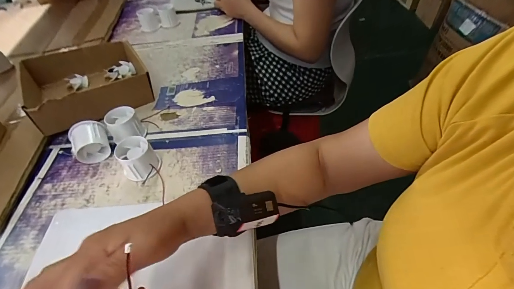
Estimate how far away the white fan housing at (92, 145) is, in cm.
43.9
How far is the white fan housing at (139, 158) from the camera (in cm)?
41.5
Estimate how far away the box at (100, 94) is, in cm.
54.0
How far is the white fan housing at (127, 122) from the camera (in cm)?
46.3
